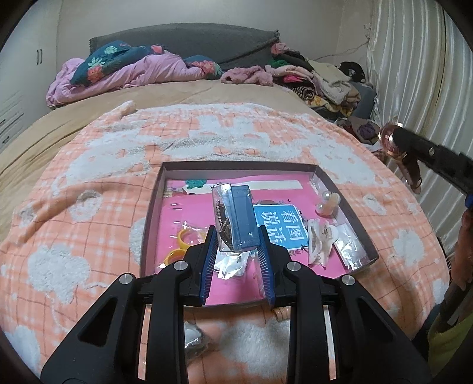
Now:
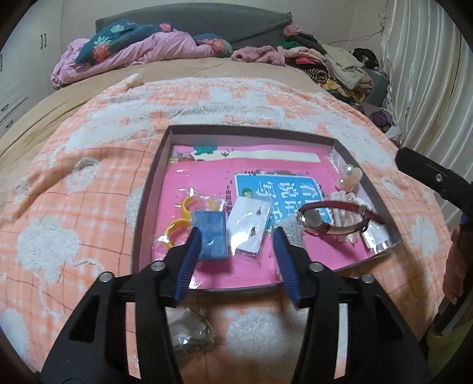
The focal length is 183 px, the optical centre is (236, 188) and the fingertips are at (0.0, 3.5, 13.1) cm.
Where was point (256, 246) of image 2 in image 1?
[242, 270]
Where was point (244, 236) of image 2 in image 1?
[231, 261]
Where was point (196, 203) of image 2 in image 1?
[189, 234]
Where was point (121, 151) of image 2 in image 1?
[120, 185]
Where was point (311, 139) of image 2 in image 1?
[294, 167]
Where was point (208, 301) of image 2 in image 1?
[202, 315]
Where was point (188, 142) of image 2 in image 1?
[180, 177]
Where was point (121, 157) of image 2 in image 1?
[121, 190]
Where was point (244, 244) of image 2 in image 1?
[231, 268]
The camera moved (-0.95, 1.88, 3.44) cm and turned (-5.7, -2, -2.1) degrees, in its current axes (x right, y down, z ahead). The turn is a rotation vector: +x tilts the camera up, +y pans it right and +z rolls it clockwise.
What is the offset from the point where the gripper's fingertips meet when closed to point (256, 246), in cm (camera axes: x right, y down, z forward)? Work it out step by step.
Same point in image 1: (242, 270)
Lens distortion: too large to triangulate
Estimated depth ≈ 16.9 cm
Right of the camera ≈ 2.0 cm
Down from the camera ≈ 5.6 cm
From the fingertips = (right, down, depth) - fingertips = (2.0, 5.6, 16.9) - (0.0, 3.5, 13.1) = (2.0, 2.1, 3.8) cm
Between the fingers? no
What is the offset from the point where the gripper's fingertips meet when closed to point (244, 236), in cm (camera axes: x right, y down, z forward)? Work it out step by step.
Same point in image 1: (231, 261)
Lens distortion: small
With the camera's turn undone = (231, 261) rotated by (5.7, 2, 2.1) degrees = (235, 240)
Disparity in x = 235 - 244 = -9 px, too small to triangulate
Estimated depth ≈ 17.4 cm
Right of the camera = (x - centre x) * depth / focal length = (244 - 236) * 17.4 / 183 = 0.8 cm
Down from the camera = (y - centre y) * depth / focal length = (236 - 188) * 17.4 / 183 = 4.6 cm
From the fingertips = (right, down, depth) - fingertips = (0.8, 4.6, 17.4) - (0.0, 3.5, 13.1) = (0.8, 1.1, 4.3) cm
Between the fingers? no
